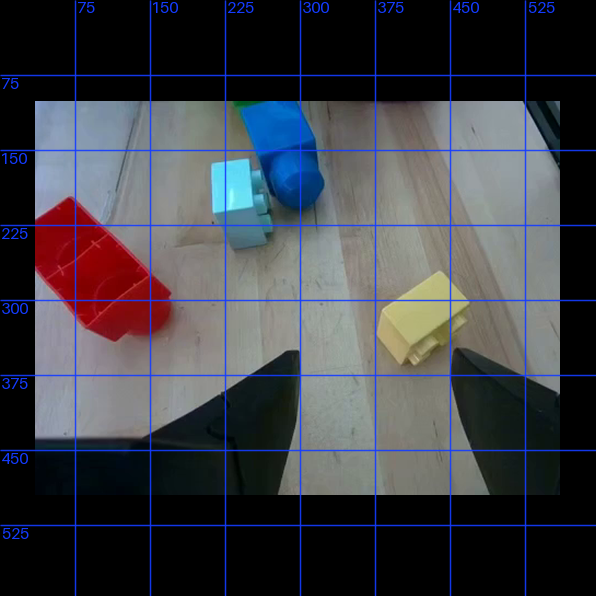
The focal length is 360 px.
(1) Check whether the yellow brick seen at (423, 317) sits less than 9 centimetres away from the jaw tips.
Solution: Yes.
